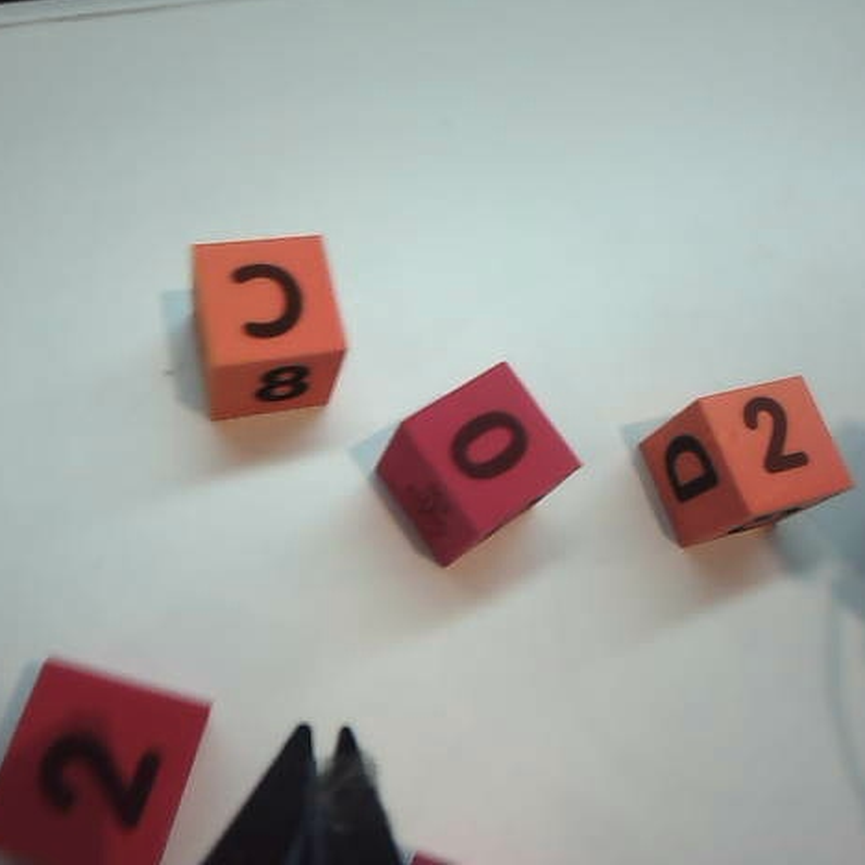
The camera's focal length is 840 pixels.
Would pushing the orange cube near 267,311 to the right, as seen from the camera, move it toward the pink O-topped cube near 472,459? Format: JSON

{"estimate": "yes"}

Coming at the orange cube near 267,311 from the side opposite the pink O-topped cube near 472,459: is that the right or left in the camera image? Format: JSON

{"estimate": "left"}

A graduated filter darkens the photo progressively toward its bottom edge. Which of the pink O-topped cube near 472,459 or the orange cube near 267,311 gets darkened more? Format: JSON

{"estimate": "the pink O-topped cube"}

